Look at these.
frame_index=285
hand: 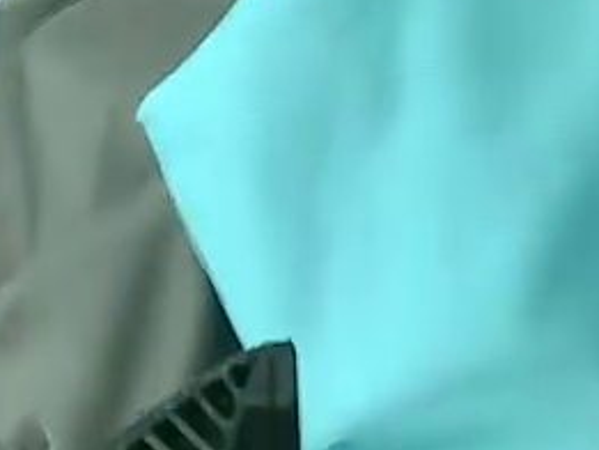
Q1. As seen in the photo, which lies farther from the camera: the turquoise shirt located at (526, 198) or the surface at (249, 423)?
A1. turquoise shirt located at (526, 198)

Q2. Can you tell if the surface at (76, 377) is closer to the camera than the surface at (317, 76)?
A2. No

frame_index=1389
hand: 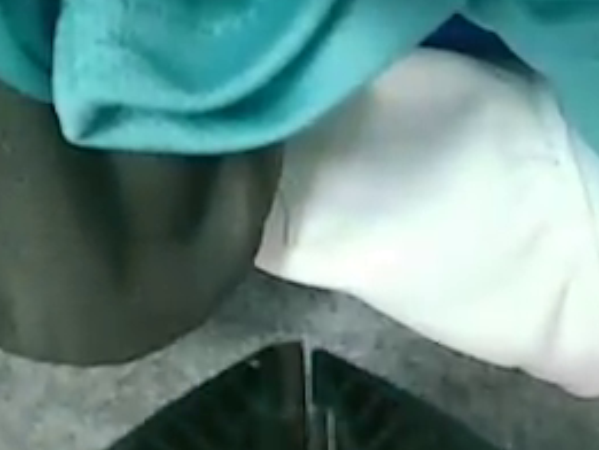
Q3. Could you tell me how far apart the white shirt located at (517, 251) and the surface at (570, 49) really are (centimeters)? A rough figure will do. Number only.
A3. 3

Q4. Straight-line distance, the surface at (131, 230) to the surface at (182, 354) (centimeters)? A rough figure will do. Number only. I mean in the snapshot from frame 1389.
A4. 4

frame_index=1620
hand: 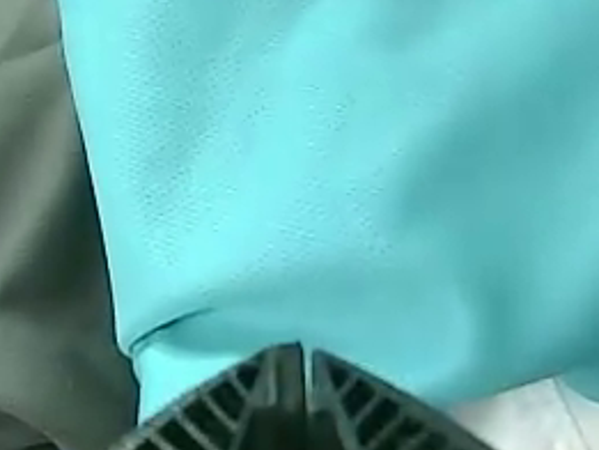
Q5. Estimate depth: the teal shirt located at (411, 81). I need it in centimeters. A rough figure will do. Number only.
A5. 21

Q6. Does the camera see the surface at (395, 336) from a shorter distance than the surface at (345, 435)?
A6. No

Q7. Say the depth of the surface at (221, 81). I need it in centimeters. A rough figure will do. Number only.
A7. 22

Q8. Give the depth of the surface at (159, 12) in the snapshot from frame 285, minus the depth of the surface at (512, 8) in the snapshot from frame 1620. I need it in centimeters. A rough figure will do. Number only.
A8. 9

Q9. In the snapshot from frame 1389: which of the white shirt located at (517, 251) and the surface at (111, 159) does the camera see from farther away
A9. white shirt located at (517, 251)

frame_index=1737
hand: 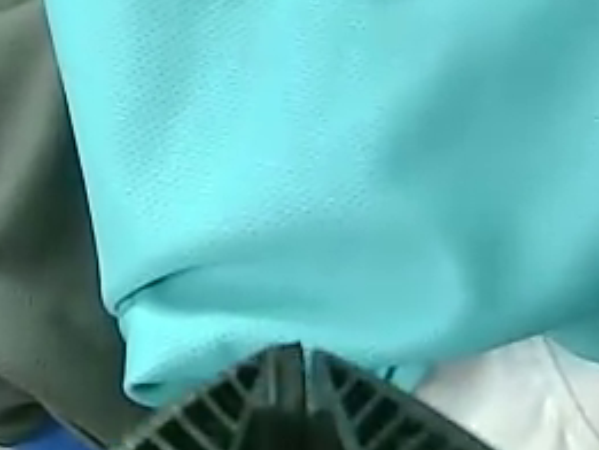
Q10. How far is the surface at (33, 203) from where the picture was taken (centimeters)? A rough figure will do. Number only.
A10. 24

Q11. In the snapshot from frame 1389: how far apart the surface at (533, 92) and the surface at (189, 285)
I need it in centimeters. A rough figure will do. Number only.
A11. 6

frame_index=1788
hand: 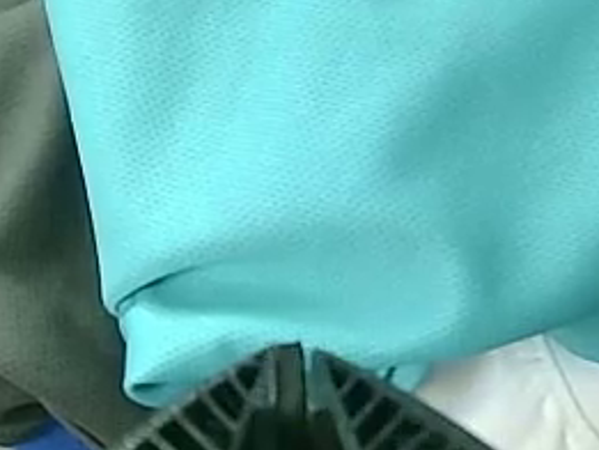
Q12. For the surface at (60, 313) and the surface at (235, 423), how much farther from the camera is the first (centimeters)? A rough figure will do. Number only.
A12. 12

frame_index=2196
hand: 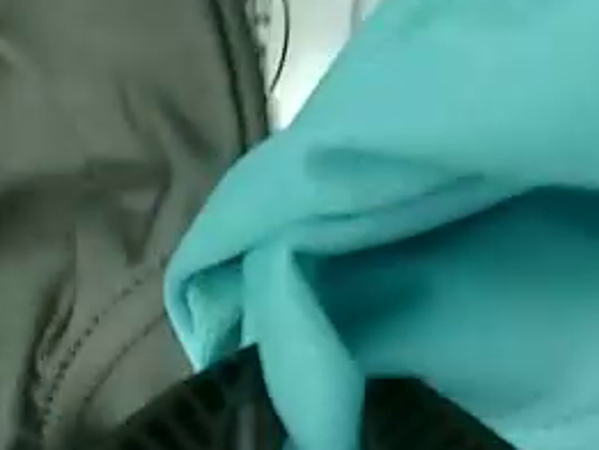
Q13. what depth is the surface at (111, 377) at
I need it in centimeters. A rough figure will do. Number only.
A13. 17

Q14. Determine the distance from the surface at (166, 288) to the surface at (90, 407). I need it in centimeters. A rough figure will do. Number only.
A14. 3

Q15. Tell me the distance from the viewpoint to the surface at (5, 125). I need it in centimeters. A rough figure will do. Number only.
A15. 17

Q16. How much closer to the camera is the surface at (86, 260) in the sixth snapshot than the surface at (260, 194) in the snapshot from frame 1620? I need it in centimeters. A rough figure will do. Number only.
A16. 5

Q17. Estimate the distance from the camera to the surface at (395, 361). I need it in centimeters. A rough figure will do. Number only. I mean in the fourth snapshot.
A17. 20

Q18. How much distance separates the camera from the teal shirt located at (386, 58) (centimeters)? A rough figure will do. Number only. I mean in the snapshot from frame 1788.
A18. 21

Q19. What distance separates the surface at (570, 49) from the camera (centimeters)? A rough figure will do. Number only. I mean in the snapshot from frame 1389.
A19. 13

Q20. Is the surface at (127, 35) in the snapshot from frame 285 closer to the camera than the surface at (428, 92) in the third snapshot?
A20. No

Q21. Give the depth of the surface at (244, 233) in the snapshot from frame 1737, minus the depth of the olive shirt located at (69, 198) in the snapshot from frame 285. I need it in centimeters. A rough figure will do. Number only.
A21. -10

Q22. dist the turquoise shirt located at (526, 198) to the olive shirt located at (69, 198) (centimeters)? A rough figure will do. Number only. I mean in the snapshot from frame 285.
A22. 14

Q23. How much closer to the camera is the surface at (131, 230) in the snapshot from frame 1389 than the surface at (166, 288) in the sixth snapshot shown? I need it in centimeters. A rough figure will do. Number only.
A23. 3

